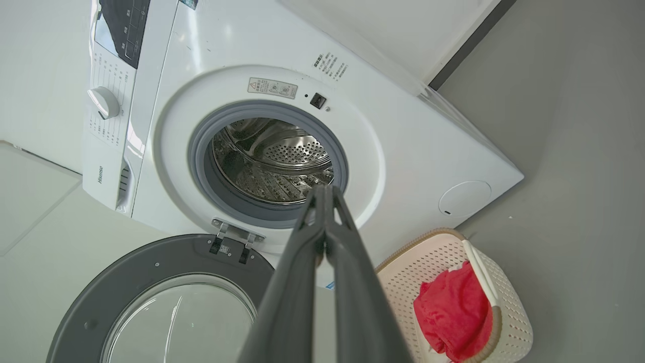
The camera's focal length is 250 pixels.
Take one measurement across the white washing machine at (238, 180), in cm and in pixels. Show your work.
Physical size ~ 99.8 cm
Opposite edges: (83, 180), (519, 180)
Size in pixels = 519 - 83 = 436 px
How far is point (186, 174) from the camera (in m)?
0.56
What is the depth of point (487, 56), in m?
0.82
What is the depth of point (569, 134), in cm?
50.9
